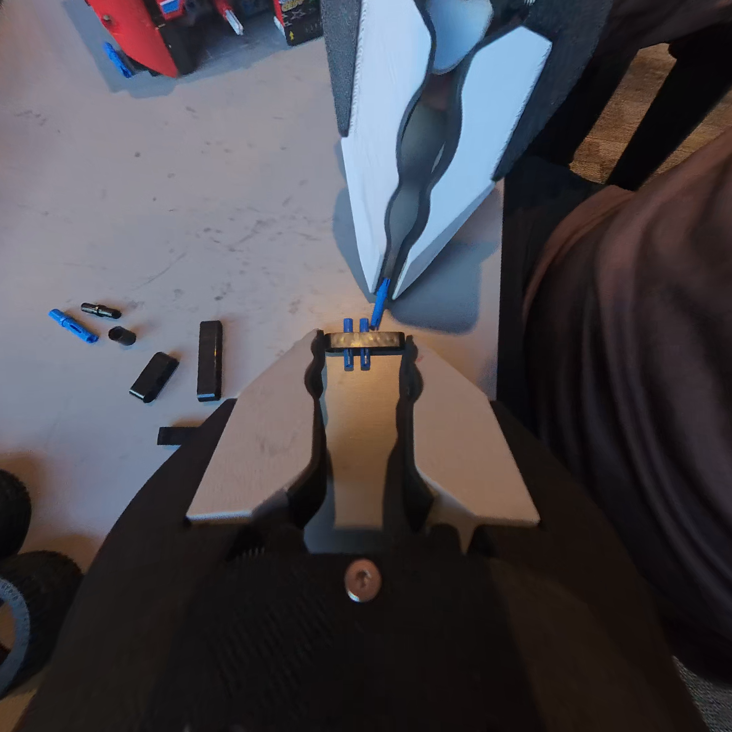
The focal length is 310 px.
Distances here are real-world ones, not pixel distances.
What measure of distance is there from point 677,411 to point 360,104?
196 millimetres

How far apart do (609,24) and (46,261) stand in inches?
14.10

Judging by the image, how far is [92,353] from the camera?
0.15 metres

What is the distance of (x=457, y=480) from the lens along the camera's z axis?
7.0 cm

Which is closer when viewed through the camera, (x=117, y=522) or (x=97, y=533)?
(x=117, y=522)

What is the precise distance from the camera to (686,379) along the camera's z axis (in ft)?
0.48

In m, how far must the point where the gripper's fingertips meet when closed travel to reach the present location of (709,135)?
1.70

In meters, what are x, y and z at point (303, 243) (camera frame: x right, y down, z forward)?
(-0.034, -0.066, 0.167)

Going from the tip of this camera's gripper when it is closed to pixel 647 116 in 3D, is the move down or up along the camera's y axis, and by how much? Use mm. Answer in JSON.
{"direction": "up", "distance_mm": 243}

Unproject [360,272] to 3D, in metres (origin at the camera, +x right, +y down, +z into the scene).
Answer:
(-0.003, -0.050, 0.164)

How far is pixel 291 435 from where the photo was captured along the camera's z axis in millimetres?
81

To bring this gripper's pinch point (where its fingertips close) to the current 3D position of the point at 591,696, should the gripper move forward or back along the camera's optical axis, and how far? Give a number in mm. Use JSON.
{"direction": "back", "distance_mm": 113}

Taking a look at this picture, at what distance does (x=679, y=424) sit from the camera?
5.85 inches

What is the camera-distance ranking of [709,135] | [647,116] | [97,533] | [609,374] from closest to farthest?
[97,533]
[609,374]
[647,116]
[709,135]

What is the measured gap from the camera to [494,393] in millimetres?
151

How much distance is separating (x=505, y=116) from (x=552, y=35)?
0.02 meters

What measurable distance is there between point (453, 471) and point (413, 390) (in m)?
0.04

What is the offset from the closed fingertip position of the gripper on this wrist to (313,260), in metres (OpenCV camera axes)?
(-0.028, -0.041, 0.012)

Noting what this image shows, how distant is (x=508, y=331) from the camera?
24.4 cm

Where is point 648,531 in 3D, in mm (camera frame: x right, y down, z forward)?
(157, 92, 171)

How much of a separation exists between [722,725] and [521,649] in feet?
4.20

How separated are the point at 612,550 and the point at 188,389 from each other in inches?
6.28

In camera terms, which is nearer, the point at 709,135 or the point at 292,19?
the point at 292,19

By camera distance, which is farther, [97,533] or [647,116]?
[647,116]

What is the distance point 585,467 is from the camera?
195 mm

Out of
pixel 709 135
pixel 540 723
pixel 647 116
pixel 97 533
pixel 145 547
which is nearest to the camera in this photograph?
pixel 540 723

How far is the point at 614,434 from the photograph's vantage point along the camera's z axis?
0.17m
